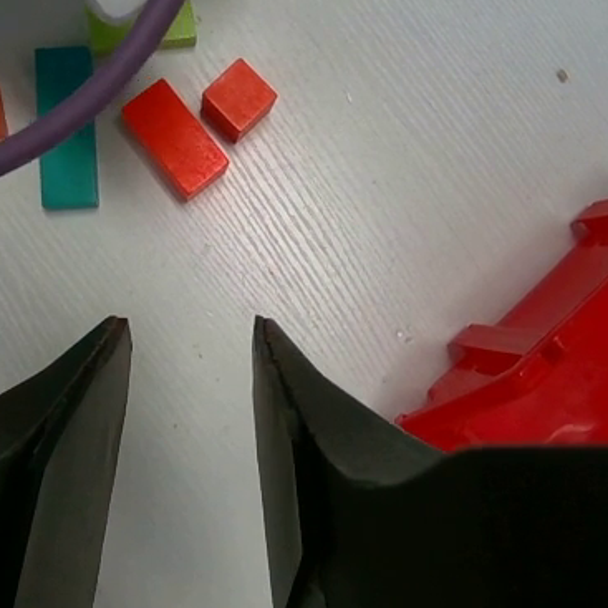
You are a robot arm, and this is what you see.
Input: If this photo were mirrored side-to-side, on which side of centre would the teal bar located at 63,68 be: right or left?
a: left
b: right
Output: b
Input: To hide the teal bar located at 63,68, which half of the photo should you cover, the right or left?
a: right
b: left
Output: b
